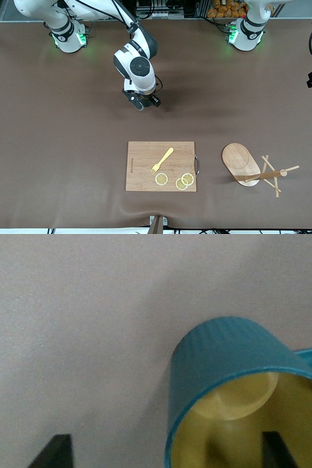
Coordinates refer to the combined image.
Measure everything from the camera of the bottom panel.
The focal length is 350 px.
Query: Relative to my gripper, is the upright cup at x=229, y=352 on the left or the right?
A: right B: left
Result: A
